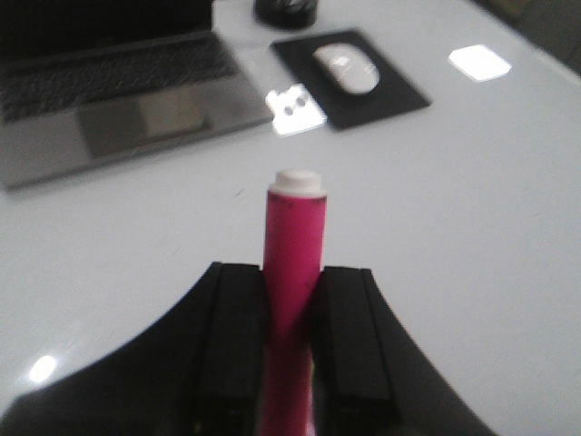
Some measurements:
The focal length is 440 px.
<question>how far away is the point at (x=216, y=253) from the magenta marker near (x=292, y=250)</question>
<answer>12.8 inches</answer>
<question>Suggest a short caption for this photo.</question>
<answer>Gripper above a pale desk</answer>
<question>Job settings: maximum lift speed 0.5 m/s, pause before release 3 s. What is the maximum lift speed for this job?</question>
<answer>The maximum lift speed is 0.5 m/s.</answer>
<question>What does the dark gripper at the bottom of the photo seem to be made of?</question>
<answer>It looks like black plastic or rubber.</answer>
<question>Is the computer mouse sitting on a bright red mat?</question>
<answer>No, the mat under the mouse is black.</answer>
